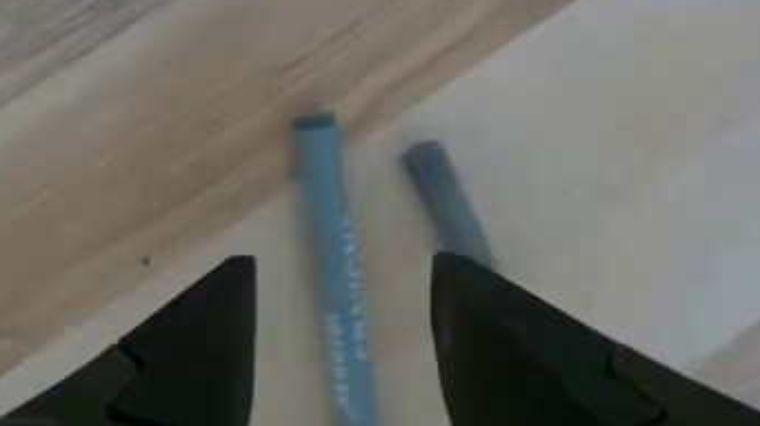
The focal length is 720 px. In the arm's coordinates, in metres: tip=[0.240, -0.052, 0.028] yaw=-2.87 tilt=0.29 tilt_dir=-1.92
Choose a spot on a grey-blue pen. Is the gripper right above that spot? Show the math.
Grey-blue pen: at (330, 222)
Spot straight below the gripper: (300, 235)
Offset right in the picture: about 0.006 m
Offset up in the picture: about 0.003 m
Picture right, in the arm's axes = (cos(yaw), sin(yaw)) = (cos(-2.87), sin(-2.87)) = (-0.963, -0.268)
Picture up, in the arm's axes = (-sin(yaw), cos(yaw)) = (0.268, -0.963)
Move = offset right * picture right + offset up * picture up = 0.006 * (-0.963, -0.268) + 0.003 * (0.268, -0.963) = (-0.005, -0.004) m
New position = tip + move = (0.240, -0.052) + (-0.005, -0.004) = (0.235, -0.056) m
Distance to move = sqrt((-0.005)^2 + (-0.004)^2) = 0.006 m
Lined up (within 0.02 m)? 0.006 < 0.02, so yes
